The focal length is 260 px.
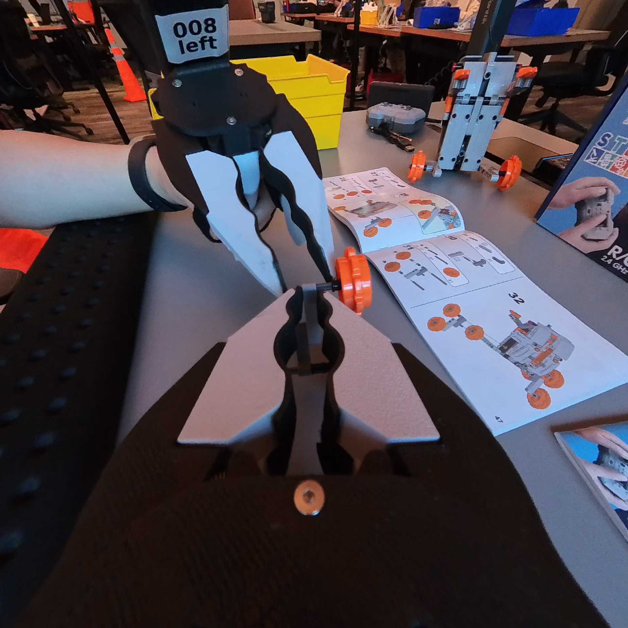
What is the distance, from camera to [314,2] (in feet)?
14.005

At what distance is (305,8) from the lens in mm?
4161

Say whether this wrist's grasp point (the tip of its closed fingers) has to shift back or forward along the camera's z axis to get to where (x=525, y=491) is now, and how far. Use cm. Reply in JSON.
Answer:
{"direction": "back", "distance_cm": 9.9}

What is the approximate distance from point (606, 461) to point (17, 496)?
298mm

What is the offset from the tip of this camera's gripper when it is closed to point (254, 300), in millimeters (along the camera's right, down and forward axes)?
(-51, 1, 80)

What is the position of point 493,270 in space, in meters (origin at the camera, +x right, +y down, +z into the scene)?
(0.165, -0.040, 0.243)

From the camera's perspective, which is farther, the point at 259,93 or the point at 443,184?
the point at 443,184

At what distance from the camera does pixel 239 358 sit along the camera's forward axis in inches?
3.47

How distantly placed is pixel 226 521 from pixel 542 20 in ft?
8.375

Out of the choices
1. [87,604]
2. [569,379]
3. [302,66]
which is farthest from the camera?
[302,66]

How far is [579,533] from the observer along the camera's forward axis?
0.416ft

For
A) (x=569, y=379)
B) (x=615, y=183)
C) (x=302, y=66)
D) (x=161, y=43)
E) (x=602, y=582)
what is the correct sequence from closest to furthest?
1. (x=602, y=582)
2. (x=161, y=43)
3. (x=569, y=379)
4. (x=615, y=183)
5. (x=302, y=66)

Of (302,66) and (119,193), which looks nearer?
(119,193)

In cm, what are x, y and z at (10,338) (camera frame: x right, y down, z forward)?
(-21.5, 1.7, 18.7)

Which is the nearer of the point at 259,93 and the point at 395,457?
the point at 395,457

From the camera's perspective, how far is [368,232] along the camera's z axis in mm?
272

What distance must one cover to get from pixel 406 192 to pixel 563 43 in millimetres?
2337

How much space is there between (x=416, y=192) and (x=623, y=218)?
0.615 feet

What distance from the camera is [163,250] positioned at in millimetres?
283

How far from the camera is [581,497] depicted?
13.6 cm

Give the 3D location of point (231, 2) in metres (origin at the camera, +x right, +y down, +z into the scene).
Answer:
(-0.598, -2.257, 1.909)

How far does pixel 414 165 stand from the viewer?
34.6 cm

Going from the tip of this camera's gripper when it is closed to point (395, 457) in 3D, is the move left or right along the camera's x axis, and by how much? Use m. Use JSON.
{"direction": "right", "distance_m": 0.021}

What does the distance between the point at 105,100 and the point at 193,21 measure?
2.887 m

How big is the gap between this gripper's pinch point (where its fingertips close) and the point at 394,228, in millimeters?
170

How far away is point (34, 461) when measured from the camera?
0.440 ft

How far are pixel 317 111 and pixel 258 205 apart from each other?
307 mm
